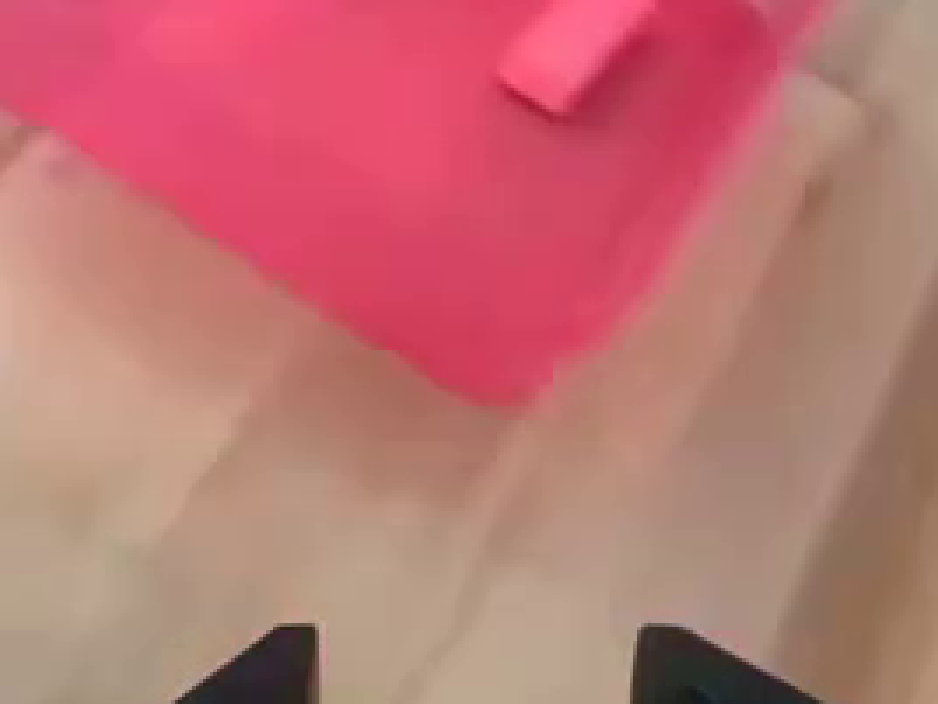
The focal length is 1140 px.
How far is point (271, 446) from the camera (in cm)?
27.0
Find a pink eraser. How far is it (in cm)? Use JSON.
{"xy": [582, 33], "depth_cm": 31.9}
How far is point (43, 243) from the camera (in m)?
0.28
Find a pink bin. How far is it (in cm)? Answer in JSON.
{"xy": [250, 8], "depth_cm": 31.4}
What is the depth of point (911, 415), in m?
0.30
